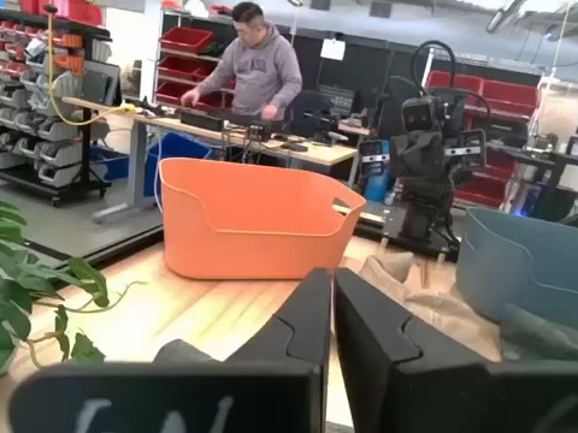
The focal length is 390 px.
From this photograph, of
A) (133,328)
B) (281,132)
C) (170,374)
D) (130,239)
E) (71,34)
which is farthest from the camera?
(71,34)

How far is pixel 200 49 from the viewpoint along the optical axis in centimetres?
420.1

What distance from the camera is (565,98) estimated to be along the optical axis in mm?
3859

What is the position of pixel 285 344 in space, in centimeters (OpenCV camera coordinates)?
(0.0, 2.1, 6.4)

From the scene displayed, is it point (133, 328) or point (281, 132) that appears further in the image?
point (281, 132)

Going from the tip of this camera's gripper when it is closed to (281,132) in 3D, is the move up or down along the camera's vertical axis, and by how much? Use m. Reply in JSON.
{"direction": "up", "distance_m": 0.575}

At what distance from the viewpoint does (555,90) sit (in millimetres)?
4024

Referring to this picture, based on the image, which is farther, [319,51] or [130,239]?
[319,51]

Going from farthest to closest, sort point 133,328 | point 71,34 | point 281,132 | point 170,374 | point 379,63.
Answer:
point 379,63, point 71,34, point 281,132, point 133,328, point 170,374

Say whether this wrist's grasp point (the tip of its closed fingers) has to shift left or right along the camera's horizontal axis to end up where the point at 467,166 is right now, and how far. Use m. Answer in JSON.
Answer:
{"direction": "right", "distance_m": 0.244}

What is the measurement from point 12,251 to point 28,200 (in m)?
3.272

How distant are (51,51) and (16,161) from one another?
1.004 metres

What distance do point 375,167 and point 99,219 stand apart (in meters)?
2.705

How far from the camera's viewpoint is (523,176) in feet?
12.560

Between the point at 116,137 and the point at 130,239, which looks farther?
the point at 116,137

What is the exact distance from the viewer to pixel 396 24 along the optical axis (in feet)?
14.802

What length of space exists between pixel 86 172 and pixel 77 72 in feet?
2.576

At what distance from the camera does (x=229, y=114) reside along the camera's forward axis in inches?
97.25

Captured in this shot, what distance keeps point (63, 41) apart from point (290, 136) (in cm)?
178.5

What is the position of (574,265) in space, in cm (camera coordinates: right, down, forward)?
(47.4, 8.1, 63.0)

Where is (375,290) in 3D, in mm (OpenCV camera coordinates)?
(19, 17, 87)

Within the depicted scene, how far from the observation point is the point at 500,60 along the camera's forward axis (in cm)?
433.2

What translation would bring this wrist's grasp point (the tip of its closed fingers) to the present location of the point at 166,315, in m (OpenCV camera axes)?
(-0.142, 0.085, 0.305)

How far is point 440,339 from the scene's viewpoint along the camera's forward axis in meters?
0.065

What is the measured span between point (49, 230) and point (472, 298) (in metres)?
2.772

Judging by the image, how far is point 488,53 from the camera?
4362 mm

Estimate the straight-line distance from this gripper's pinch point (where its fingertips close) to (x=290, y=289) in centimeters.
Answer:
41.3
